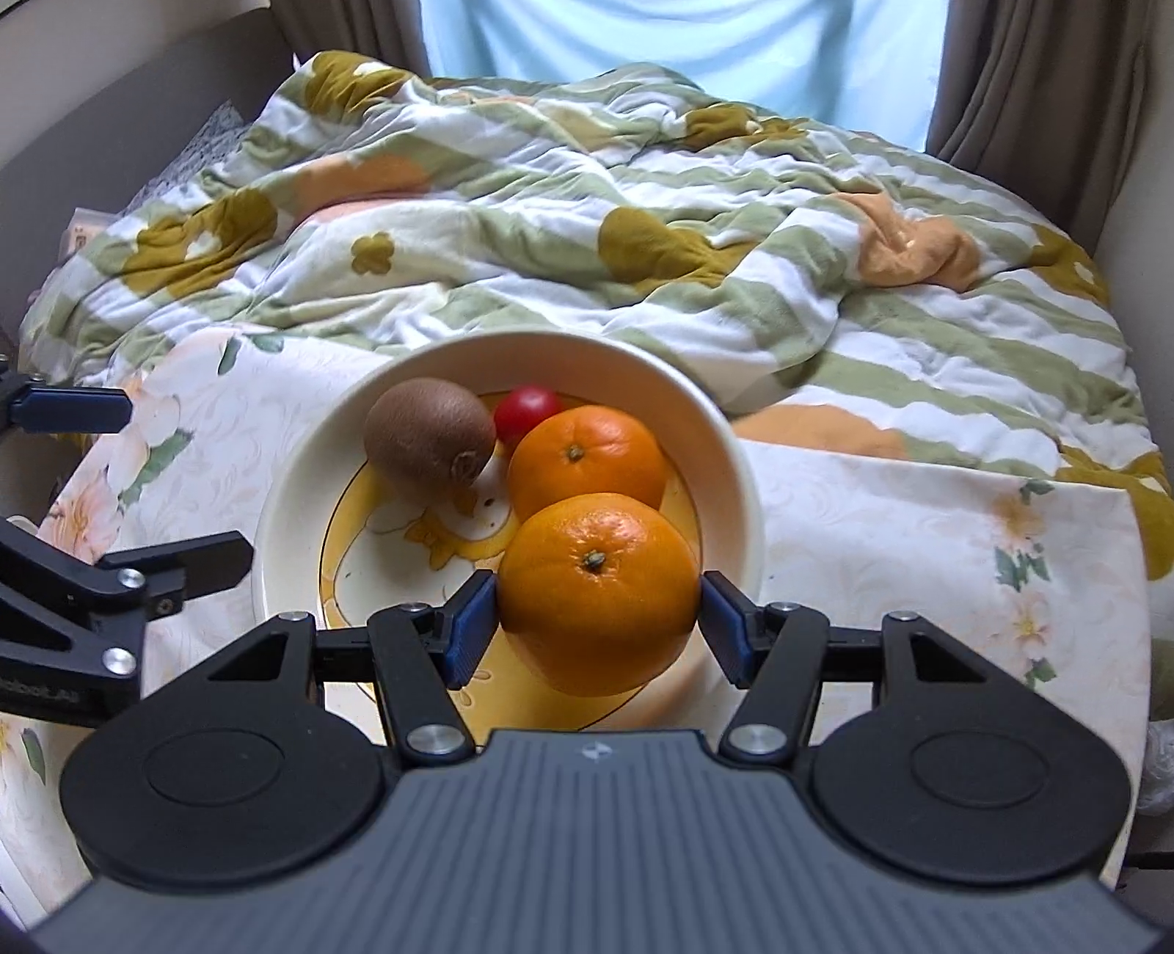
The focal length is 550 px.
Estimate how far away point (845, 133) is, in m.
0.835
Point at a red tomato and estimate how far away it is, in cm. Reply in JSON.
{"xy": [523, 409], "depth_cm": 22.7}
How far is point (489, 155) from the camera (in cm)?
73.6
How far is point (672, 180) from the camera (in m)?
0.759
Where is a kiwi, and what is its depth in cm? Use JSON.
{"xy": [430, 435], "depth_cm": 20.5}
